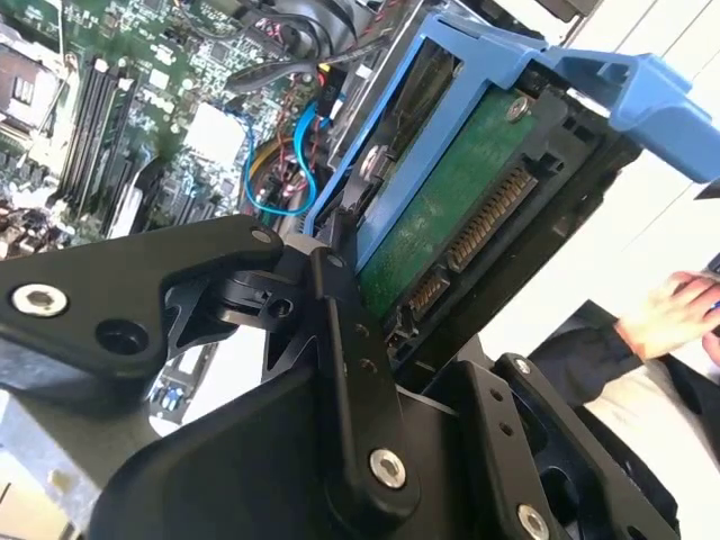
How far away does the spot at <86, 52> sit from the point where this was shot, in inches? 14.2
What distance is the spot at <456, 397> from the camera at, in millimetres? 102
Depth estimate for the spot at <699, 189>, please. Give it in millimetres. 450
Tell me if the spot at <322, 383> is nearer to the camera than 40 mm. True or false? false
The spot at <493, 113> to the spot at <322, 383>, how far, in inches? 3.0
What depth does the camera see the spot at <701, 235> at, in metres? 0.572
